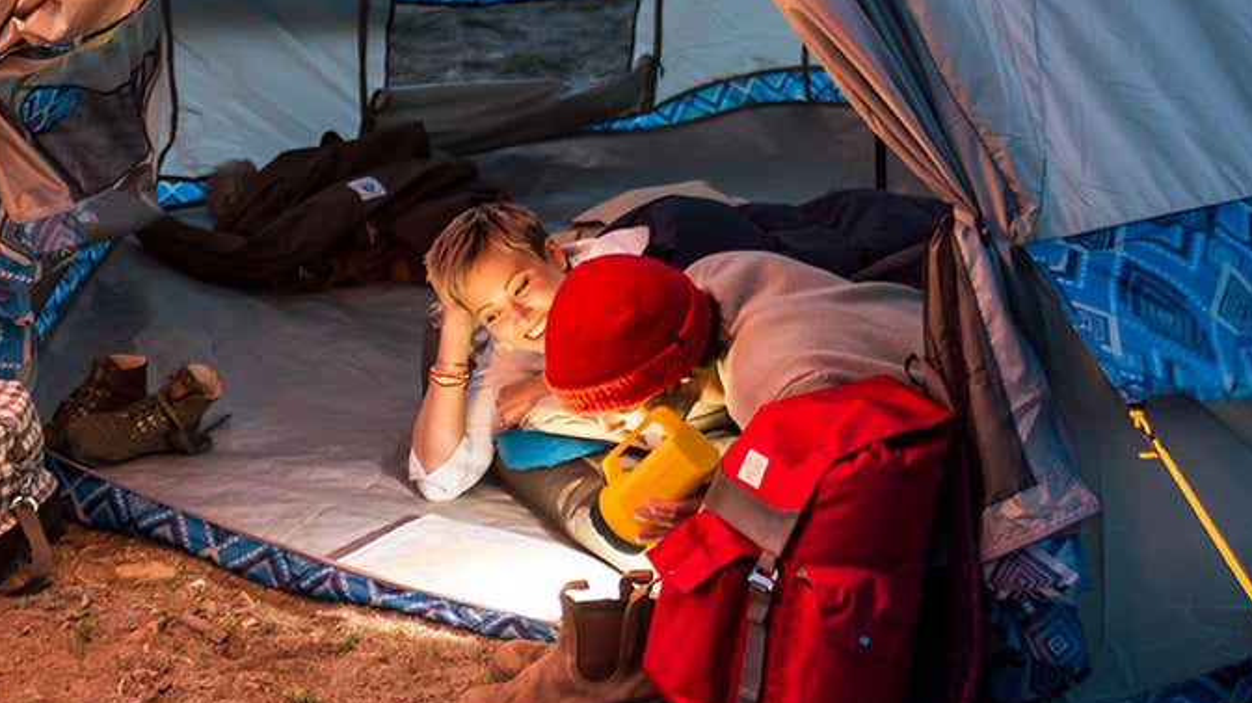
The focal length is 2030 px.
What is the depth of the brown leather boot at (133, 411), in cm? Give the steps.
Opposite edges: (47, 423), (216, 423)
Physical size ≈ 33.6 cm
Apparent size = 216 − 47 = 169 px
Depth = focal length × physical size / apparent size = 2030 × 33.6 / 169 = 403.6 cm
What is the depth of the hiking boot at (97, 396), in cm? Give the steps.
Opposite edges: (47, 423), (149, 379)
Physical size ≈ 22.5 cm
Apparent size = √((149 − 47)² + (423 − 379)²) = 111 px
Depth = focal length × physical size / apparent size = 2030 × 22.5 / 111 = 411.5 cm
